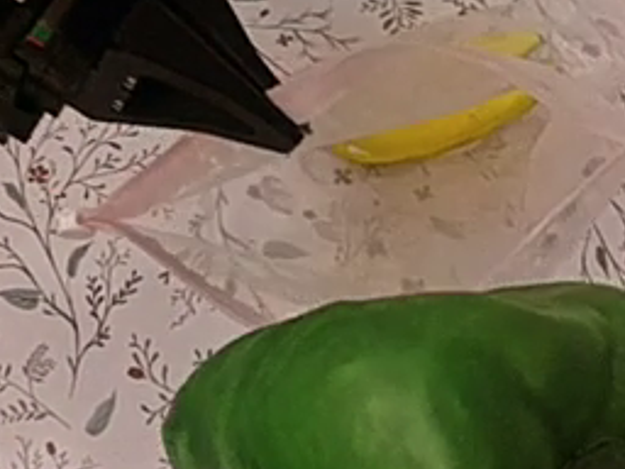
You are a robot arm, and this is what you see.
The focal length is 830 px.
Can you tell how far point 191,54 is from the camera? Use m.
Roughly 0.259 m.
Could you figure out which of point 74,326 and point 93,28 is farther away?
Point 74,326.
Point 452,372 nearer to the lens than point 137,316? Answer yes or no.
Yes.
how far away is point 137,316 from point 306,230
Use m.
Roughly 0.119 m.
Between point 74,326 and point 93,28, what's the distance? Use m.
Roughly 0.309 m.
